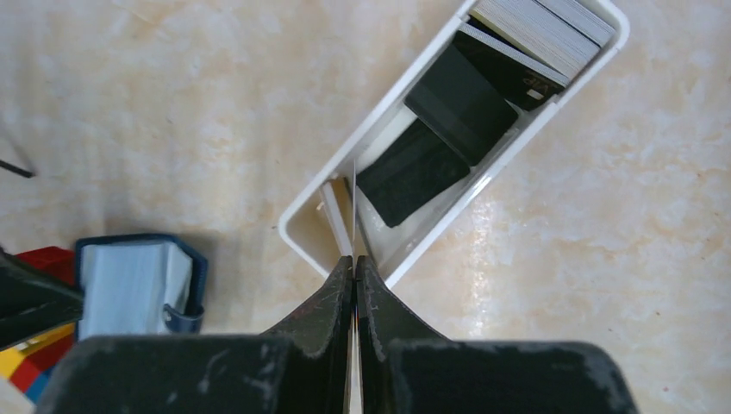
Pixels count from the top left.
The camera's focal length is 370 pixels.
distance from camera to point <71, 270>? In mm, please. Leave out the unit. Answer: 354
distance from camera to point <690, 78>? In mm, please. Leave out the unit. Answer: 297
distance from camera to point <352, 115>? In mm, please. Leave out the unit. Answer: 331
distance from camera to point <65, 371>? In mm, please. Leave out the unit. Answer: 32
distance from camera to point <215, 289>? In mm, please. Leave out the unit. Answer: 366
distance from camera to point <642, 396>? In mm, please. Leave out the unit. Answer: 332
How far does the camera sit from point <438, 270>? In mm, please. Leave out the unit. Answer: 339
